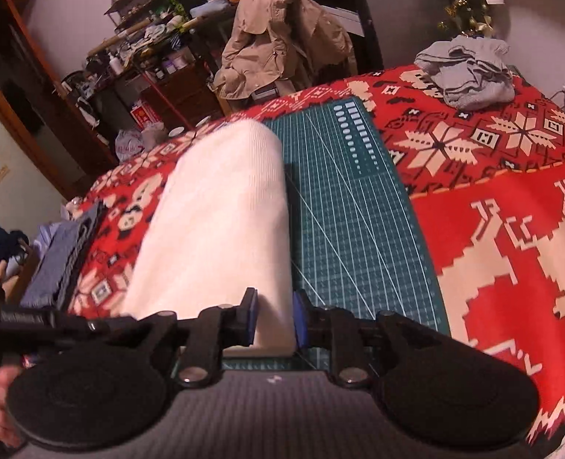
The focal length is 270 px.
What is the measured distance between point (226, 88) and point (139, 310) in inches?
38.53

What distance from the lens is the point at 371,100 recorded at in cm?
35.2

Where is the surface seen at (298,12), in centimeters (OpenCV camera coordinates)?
(6.6, -80.2, 77.3)

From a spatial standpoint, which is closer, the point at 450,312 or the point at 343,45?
the point at 450,312

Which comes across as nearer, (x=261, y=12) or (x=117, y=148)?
(x=261, y=12)

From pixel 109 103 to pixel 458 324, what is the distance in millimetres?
2772

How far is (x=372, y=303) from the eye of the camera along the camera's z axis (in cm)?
17.9

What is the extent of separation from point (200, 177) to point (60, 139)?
306.7 centimetres

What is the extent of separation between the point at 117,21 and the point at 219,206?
91.20 inches

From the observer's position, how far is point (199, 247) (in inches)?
7.89

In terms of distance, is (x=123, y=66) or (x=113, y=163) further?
(x=113, y=163)

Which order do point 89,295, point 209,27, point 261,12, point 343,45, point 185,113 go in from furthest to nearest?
point 185,113, point 209,27, point 343,45, point 261,12, point 89,295

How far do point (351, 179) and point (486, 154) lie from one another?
152 millimetres

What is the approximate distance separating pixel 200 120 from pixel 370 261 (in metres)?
1.89

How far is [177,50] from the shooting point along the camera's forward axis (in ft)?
4.69

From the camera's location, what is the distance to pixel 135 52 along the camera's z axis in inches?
53.86

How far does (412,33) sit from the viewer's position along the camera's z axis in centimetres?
108.8

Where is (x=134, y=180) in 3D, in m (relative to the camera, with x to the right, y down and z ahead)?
(-0.292, -0.098, 0.477)

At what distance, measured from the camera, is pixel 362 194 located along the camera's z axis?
24.6cm

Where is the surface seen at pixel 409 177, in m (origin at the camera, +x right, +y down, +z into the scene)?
(0.123, -0.050, 0.240)

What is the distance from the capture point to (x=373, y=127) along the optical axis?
30.6 centimetres

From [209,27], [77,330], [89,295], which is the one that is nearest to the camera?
[77,330]

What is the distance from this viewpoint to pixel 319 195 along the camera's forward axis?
26.7 cm
